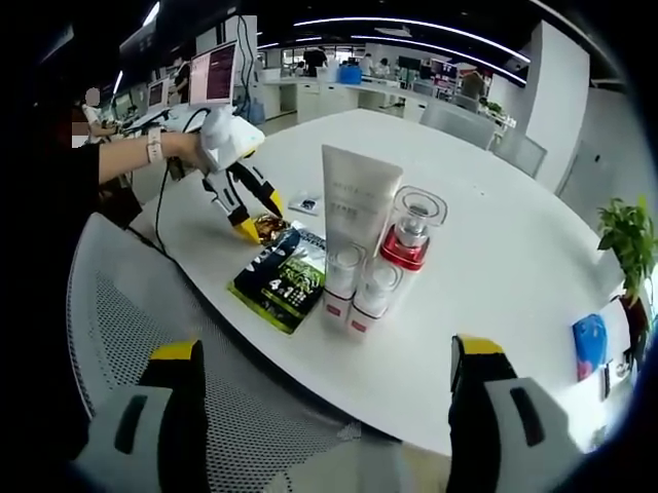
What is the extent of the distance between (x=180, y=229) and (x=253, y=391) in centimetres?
32.0

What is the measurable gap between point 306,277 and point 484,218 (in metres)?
0.413

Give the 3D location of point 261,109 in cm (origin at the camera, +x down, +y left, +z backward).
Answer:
(-220.6, 105.6, -288.2)

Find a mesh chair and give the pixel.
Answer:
(144, 329)

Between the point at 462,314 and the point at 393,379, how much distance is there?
0.134 metres

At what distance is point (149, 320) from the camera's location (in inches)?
8.69

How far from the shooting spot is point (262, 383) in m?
0.199

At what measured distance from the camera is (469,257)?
31.5 cm

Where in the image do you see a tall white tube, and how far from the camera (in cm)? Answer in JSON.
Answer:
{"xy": [349, 211], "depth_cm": 15.9}

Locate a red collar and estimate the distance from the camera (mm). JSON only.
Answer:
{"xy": [406, 241], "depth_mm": 149}

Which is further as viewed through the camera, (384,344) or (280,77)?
(280,77)

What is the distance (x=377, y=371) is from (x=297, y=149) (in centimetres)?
58.0

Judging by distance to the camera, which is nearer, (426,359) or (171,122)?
(426,359)

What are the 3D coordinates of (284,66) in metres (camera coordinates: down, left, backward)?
(-3.729, 0.888, -3.277)

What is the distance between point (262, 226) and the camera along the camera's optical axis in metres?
0.352

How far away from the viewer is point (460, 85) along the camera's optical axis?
8.347 feet

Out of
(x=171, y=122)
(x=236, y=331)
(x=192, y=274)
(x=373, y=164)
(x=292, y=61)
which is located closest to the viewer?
(x=373, y=164)

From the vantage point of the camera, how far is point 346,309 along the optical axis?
0.610 ft

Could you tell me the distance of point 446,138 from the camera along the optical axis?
31.39 inches

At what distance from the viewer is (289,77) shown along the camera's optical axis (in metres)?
2.900
